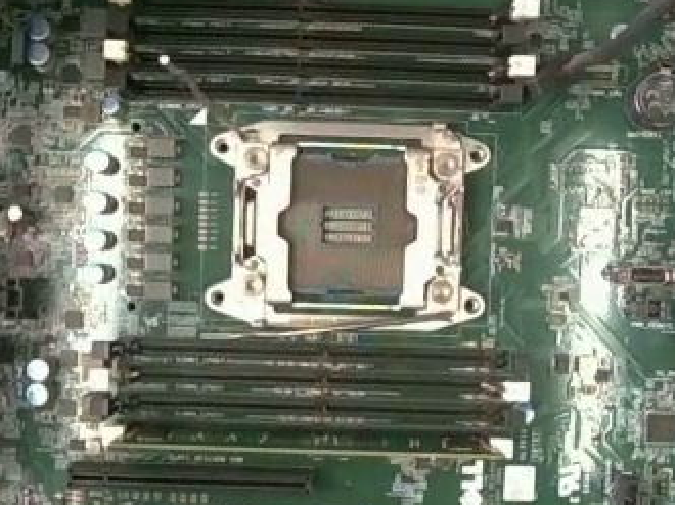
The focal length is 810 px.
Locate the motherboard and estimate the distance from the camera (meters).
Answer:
(346, 324), 0.298 meters

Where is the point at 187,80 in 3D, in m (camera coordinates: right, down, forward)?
(-0.055, -0.062, 0.296)

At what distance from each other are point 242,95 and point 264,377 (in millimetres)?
104

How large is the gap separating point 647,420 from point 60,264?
228mm

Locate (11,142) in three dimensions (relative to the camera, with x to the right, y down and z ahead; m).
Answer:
(-0.121, -0.041, 0.298)

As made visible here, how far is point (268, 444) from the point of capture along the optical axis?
0.978 ft

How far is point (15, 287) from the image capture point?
28.7 centimetres

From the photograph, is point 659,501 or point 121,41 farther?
point 659,501

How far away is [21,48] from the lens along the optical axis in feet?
0.982

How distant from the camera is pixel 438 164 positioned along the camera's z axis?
0.974 feet

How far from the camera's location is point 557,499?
0.301 meters

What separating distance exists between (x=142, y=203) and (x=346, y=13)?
102 mm

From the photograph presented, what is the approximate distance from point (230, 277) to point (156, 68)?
3.18 inches

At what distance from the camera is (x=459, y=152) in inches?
11.74

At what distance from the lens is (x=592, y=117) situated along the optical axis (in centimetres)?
30.5

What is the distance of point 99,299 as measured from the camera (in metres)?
0.298
